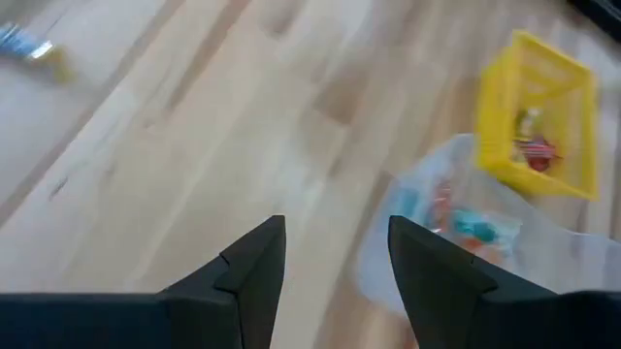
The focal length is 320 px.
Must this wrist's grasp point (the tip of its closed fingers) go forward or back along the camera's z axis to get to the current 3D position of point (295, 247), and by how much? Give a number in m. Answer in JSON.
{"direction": "forward", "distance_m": 0.143}

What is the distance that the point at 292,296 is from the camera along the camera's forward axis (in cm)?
24.4

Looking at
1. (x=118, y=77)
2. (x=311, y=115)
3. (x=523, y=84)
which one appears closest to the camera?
(x=118, y=77)

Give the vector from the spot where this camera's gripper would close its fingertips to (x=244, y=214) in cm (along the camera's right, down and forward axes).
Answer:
(-6.3, 1.0, 13.6)

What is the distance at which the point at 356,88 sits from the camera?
30.5cm

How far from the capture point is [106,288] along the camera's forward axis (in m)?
0.206

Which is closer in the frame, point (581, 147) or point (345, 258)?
point (345, 258)

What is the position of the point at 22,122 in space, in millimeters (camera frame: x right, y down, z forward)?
(-195, -37, 210)

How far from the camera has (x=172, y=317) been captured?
1.40 inches

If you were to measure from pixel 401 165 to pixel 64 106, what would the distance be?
276mm

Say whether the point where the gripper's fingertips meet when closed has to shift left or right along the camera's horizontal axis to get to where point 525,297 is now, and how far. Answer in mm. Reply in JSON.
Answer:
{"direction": "right", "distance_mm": 28}

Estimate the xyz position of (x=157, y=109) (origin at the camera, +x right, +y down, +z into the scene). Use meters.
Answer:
(-0.119, -0.053, 0.241)

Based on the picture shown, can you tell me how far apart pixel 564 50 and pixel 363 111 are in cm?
34.6

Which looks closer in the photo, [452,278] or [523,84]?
[452,278]

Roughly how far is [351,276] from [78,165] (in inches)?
8.68

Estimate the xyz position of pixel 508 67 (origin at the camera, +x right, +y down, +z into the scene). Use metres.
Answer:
(0.194, -0.108, 0.307)

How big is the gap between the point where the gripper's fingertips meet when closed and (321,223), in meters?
0.156

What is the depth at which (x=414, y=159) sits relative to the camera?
30.9 centimetres

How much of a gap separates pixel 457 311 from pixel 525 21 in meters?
0.495

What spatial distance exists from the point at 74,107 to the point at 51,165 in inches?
1.73

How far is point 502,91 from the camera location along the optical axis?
1.006 ft

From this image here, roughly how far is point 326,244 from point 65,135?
0.681 feet

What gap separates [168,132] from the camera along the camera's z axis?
24.0 centimetres

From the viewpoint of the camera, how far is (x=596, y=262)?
36.1cm

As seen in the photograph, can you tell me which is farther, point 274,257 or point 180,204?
point 180,204

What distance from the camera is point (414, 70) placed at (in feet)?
1.097

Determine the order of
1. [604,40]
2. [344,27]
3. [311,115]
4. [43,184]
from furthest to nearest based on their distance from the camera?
[604,40], [344,27], [311,115], [43,184]
